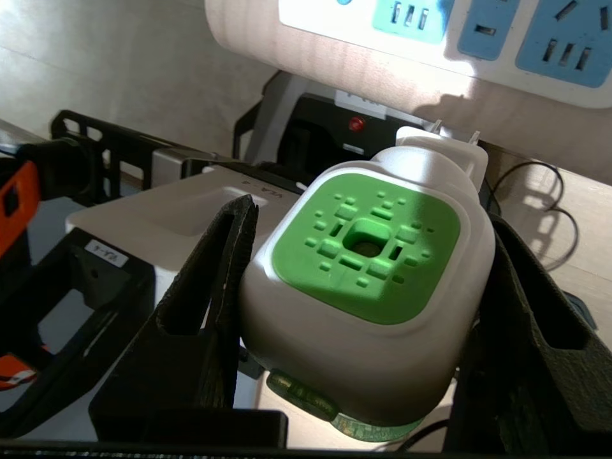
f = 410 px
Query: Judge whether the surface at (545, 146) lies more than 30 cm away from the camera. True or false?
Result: False.
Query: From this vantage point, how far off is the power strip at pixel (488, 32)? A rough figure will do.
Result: 18 cm.
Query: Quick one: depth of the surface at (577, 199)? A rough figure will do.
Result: 91 cm.
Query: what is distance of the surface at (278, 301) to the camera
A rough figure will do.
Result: 8 cm.
